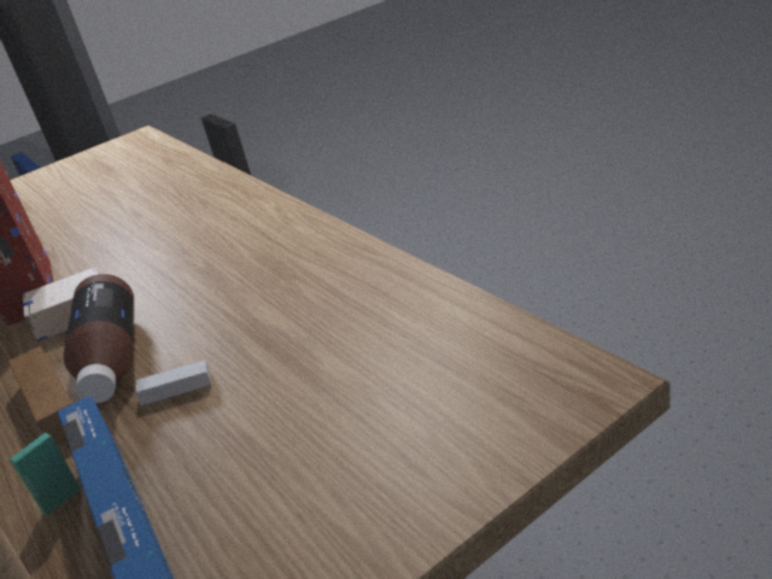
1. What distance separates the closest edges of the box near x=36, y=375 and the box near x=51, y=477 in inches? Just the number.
2.4
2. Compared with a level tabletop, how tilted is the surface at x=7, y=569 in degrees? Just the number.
88
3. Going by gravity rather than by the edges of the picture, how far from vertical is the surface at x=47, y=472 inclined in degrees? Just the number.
0
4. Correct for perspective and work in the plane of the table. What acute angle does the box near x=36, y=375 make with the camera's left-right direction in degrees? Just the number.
55
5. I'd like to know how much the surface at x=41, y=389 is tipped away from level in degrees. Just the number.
0
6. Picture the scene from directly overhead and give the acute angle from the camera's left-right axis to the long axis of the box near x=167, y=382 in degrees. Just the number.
13
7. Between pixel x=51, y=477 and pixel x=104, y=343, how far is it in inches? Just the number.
5.3
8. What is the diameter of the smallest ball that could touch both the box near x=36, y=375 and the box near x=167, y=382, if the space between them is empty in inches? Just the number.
1.8
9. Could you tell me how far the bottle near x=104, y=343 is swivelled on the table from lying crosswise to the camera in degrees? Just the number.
75
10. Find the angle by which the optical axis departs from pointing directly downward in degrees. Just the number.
58
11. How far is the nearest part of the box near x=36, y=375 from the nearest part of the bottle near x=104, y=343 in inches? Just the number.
0.3
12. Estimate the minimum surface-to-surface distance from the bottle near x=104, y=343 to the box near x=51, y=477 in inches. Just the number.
3.0
